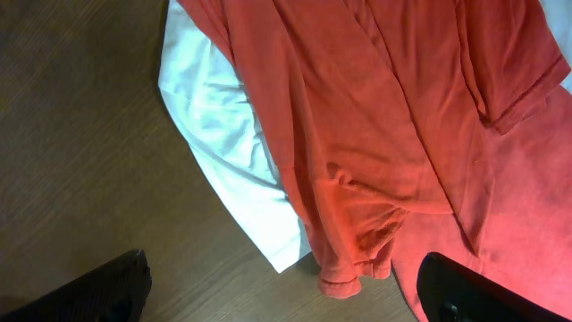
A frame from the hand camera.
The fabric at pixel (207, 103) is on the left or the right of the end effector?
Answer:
left
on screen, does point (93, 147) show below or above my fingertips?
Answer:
above
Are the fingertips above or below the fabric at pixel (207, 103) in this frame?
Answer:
below
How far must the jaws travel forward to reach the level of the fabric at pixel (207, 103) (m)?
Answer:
~0.187 metres
